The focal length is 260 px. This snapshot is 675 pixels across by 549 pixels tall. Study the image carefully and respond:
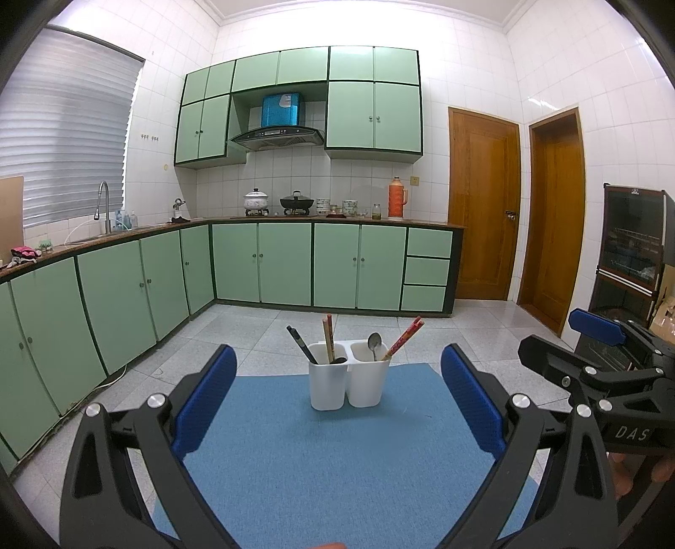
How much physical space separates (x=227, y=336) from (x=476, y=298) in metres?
2.51

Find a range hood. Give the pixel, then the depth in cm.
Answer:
[276, 137], 194.8 cm

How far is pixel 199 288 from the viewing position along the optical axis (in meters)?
1.98

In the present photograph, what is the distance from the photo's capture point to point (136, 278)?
3.952ft

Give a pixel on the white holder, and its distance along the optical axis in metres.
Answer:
(348, 381), 0.463 metres

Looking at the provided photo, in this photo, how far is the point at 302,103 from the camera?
2.12 m

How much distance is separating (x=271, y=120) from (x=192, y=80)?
1095 mm

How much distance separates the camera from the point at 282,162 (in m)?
2.41

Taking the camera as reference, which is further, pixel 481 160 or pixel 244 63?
pixel 481 160

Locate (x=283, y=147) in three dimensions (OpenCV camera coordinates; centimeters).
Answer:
(-56.5, -131.4, 236.5)

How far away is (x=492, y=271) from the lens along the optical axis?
251.1 cm

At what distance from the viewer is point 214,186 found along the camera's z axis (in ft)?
8.27

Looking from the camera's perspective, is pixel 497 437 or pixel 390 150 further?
pixel 390 150

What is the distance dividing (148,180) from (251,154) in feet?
3.66

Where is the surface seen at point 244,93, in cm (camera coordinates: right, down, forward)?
(-87.3, -169.1, 183.0)

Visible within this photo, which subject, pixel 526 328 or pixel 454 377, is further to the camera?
pixel 526 328

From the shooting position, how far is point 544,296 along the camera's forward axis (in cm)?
211.4

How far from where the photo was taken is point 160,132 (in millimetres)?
1719

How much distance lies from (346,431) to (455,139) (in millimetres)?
2698
